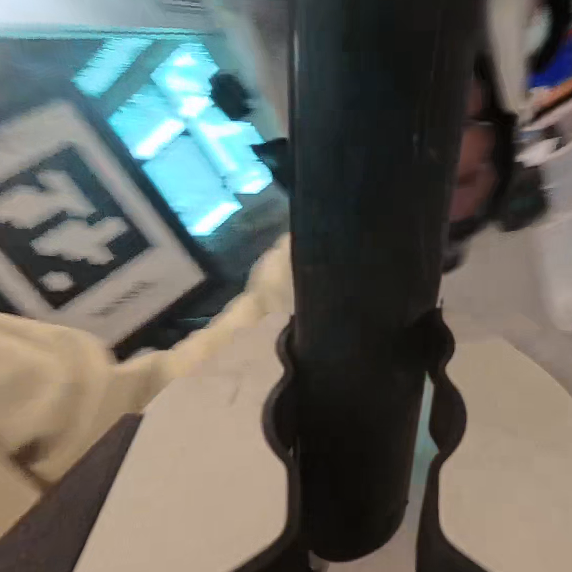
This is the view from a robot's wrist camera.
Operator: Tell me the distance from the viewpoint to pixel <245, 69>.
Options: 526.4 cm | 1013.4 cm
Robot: 526.4 cm
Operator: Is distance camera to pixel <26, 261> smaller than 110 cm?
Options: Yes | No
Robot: Yes
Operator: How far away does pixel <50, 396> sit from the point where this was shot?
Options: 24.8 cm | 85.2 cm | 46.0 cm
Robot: 46.0 cm
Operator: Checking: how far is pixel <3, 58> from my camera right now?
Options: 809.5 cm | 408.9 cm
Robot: 408.9 cm
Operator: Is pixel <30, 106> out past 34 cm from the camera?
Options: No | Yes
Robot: Yes
